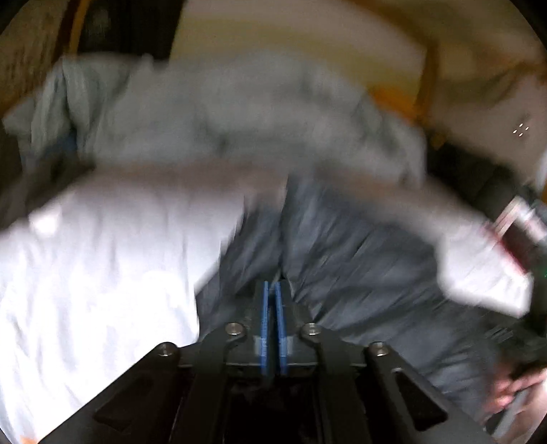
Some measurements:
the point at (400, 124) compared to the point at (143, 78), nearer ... The point at (143, 78)
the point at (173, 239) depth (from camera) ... 25 cm
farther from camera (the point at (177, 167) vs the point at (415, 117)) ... The point at (415, 117)
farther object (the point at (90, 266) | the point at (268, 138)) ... The point at (268, 138)
